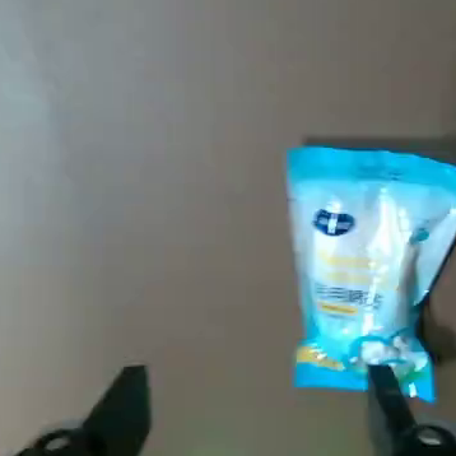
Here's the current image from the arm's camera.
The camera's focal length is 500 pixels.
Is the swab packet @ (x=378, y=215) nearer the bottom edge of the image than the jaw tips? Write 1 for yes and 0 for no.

0

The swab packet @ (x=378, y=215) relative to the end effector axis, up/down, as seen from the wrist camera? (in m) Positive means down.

-0.037

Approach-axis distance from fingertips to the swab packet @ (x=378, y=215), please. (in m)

0.110

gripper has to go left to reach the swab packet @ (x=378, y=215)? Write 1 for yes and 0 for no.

0

